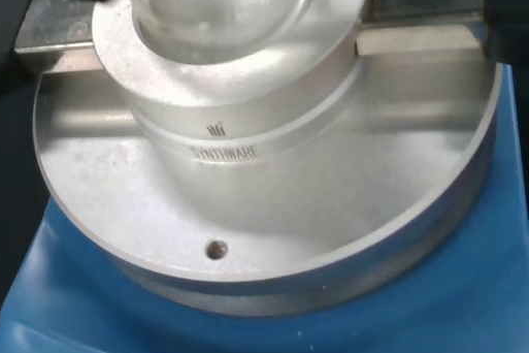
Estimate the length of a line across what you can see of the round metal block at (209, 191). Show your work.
Real size ≈ 12.2 cm
Endpoints: (56, 200), (485, 177)
Apparent size = √((485 - 56)² + (200 - 177)²) = 430 px
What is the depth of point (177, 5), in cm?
16.5
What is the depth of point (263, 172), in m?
0.171
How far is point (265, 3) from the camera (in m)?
0.163
